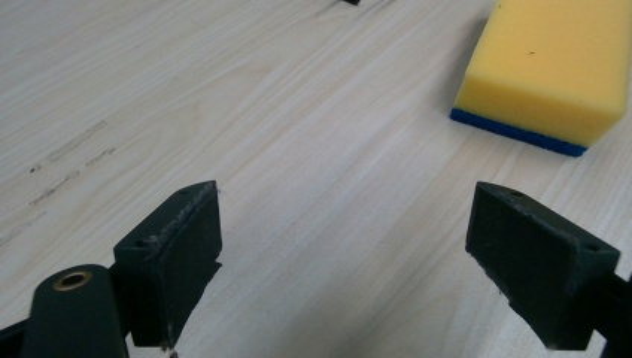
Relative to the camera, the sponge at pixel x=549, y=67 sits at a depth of 157 millimetres.
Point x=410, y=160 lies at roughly 176 millimetres from the camera.
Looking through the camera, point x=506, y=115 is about 168 millimetres away.
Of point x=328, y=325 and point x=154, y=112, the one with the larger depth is point x=154, y=112.
